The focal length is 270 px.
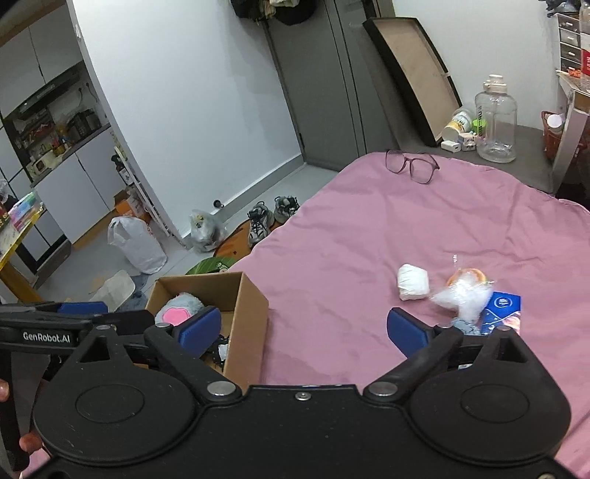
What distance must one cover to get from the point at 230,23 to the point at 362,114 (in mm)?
857

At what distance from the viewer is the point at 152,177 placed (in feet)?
3.77

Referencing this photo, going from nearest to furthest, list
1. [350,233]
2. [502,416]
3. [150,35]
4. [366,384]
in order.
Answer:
[502,416], [366,384], [350,233], [150,35]

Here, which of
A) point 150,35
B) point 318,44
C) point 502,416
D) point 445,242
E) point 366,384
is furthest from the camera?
point 318,44

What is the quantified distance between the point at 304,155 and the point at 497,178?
1.42 meters

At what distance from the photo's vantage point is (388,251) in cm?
42.6

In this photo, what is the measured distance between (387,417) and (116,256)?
2.01 m

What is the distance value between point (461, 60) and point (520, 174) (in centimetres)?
53.4

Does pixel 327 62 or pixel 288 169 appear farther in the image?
pixel 288 169

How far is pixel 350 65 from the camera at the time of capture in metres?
1.06

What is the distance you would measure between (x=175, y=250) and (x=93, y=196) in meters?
1.26

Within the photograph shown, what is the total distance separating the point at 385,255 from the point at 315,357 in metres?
0.19

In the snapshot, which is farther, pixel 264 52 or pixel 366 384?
pixel 264 52

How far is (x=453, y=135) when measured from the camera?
66.8 centimetres

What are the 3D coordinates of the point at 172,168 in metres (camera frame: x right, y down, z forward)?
(-0.639, -0.364, 1.207)

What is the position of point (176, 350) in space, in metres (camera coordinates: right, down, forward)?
(-0.038, 0.032, 0.072)

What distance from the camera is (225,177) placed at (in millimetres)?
1433

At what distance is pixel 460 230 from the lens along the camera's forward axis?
40.7cm

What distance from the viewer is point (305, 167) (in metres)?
1.74

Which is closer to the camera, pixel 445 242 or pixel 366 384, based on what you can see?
pixel 366 384

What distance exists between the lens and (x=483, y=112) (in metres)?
0.54

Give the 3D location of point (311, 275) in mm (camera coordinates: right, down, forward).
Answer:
(13, 51, 437)

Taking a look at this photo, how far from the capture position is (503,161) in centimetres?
55.5
